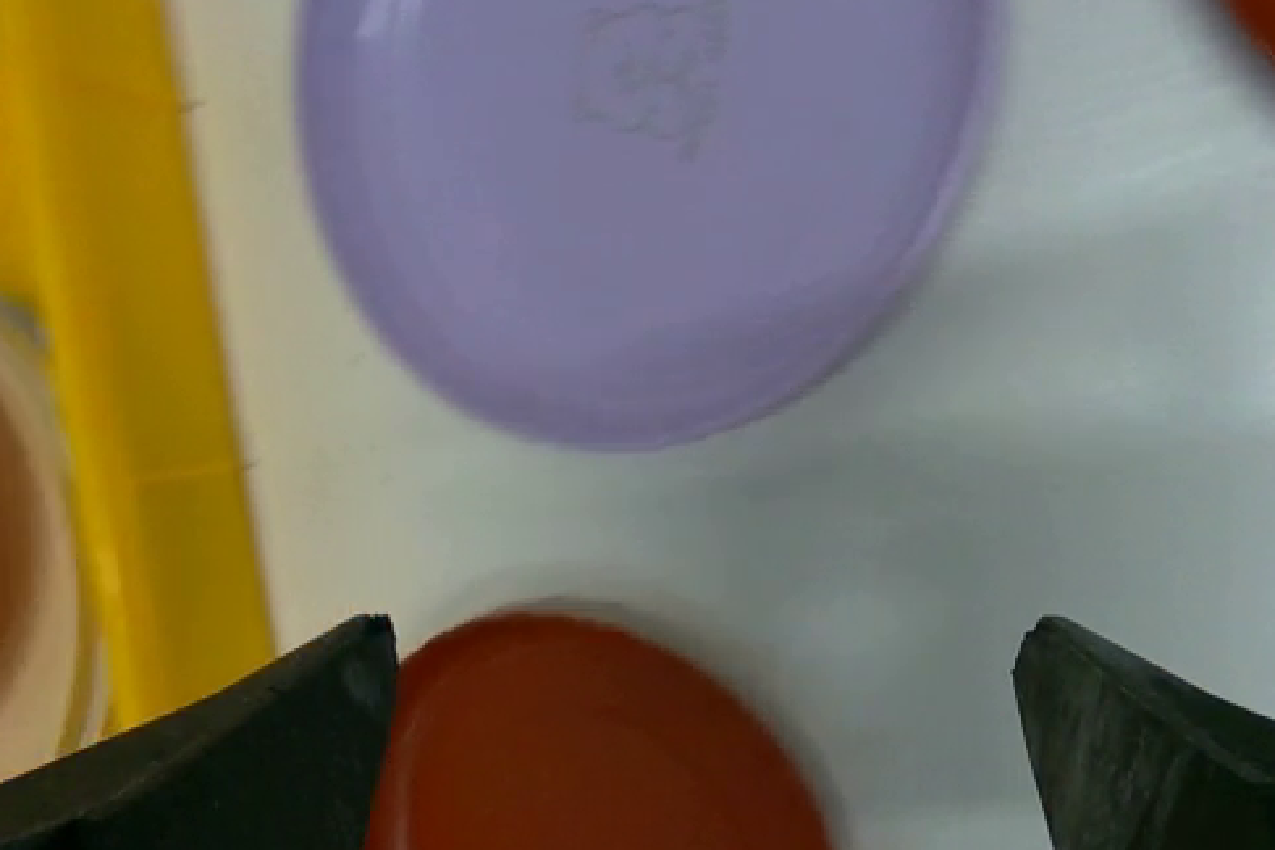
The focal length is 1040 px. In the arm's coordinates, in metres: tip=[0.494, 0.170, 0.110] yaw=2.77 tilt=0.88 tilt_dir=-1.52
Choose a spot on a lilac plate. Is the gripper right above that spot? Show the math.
Lilac plate: at (644, 101)
Going straight down, the gripper lands at: (926, 539)
Offset right in the image ≈ -0.076 m
Offset up in the image ≈ 0.116 m
Image right, in the arm's axes = (cos(yaw), sin(yaw)) = (cos(2.77), sin(2.77)) = (-0.932, 0.363)
Image up, in the arm's axes = (-sin(yaw), cos(yaw)) = (-0.363, -0.932)
Move = offset right · image right + offset up · image up = -0.076 · (-0.932, 0.363) + 0.116 · (-0.363, -0.932) = (0.029, -0.136) m
Target = tip + move = (0.494, 0.170) + (0.029, -0.136) = (0.523, 0.034) m
Length of the move = √(0.029² + (-0.136)²) = 0.139 m
Lined up (within 0.02 m)? 0.139 ≥ 0.02, so no
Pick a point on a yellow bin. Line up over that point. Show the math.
Yellow bin: at (27, 153)
Going straight down, the gripper lands at: (926, 539)
Offset right in the image ≈ -0.244 m
Offset up in the image ≈ 0.108 m
Image right, in the arm's axes = (cos(yaw), sin(yaw)) = (cos(2.77), sin(2.77)) = (-0.932, 0.363)
Image up, in the arm's axes = (-sin(yaw), cos(yaw)) = (-0.363, -0.932)
Move = offset right · image right + offset up · image up = -0.244 · (-0.932, 0.363) + 0.108 · (-0.363, -0.932) = (0.188, -0.189) m
Target = tip + move = (0.494, 0.170) + (0.188, -0.189) = (0.682, -0.019) m
Length of the move = √(0.188² + (-0.189)²) = 0.267 m
Already lined up (within 0.02 m)? 0.267 ≥ 0.02, so no
